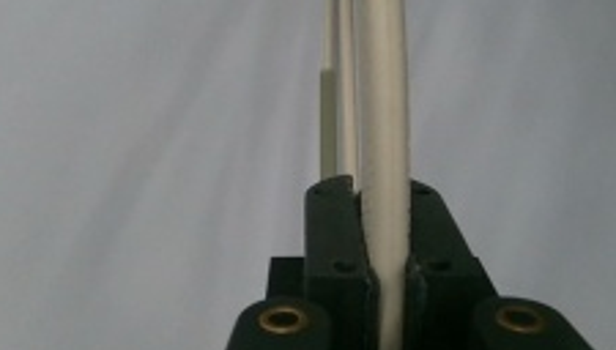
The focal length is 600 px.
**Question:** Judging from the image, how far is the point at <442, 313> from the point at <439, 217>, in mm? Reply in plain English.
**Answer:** The actual distance between the point at <442, 313> and the point at <439, 217> is close to 19 mm.

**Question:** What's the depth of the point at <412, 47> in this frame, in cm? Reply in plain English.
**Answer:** In this image, the depth of the point at <412, 47> is roughly 24.8 cm.

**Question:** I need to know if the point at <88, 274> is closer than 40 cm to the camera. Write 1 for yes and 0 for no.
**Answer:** 1

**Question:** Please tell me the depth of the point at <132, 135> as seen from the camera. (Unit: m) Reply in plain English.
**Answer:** Relative to the camera, the point at <132, 135> sits at a depth of 0.238 m.

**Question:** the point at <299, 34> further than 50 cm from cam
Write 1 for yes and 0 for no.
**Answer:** 0

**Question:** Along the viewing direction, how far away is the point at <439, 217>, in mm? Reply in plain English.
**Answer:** From the lens, the point at <439, 217> is about 95 mm away.

